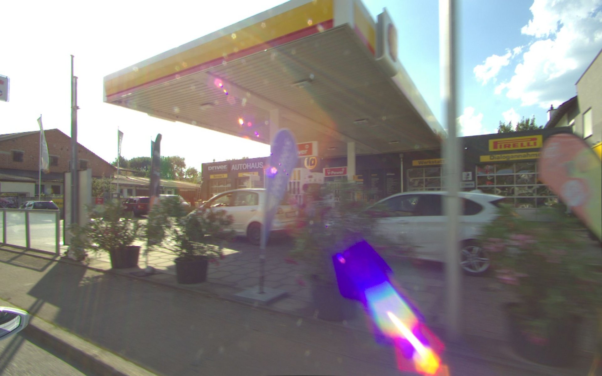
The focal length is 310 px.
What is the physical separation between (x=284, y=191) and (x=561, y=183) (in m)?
3.44

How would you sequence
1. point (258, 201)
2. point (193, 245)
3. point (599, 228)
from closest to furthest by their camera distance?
1. point (599, 228)
2. point (193, 245)
3. point (258, 201)

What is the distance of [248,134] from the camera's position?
1656 cm

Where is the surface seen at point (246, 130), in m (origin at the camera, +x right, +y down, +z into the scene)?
(-2.76, -3.09, 15.52)

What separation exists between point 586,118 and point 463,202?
673 inches

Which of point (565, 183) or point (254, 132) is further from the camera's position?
point (254, 132)

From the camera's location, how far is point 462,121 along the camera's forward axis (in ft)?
9.13

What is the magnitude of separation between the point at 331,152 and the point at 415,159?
5.78 m

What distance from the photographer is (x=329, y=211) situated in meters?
3.05

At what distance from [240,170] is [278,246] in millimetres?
21819

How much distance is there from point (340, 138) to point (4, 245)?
45.7 ft

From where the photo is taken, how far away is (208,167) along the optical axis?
104 ft

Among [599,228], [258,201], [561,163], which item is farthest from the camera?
[258,201]

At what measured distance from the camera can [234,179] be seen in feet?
97.7

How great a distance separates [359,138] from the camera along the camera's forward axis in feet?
56.5

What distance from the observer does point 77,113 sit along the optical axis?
6696 millimetres

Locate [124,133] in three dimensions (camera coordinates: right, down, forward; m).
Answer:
(-17.75, -5.87, 30.90)

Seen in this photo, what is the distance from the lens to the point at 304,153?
10.8 meters

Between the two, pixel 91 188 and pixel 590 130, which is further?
pixel 590 130

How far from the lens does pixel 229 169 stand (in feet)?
98.4

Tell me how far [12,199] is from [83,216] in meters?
24.0

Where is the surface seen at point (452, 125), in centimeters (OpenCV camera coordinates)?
(136, -59, 276)

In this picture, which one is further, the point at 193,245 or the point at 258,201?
the point at 258,201
